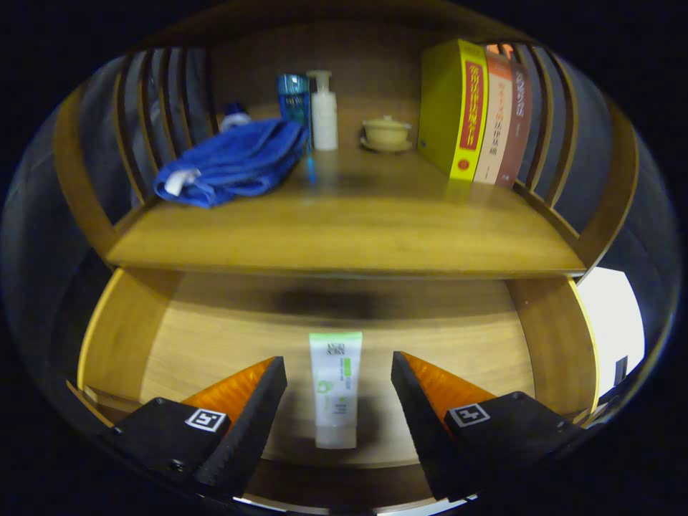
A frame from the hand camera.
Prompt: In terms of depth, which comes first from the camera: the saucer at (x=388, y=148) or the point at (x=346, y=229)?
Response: point at (x=346, y=229)

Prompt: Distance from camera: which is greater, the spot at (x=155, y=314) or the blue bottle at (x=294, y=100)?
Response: blue bottle at (x=294, y=100)

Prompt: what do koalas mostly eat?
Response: eucalyptus leaves

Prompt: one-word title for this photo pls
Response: Shelf

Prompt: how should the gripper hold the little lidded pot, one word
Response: Gently

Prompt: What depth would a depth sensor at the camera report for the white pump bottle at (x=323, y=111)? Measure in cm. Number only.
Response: 31

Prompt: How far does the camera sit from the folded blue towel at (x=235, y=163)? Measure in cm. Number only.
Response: 21

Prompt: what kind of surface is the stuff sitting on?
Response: wooden shelf and drawer

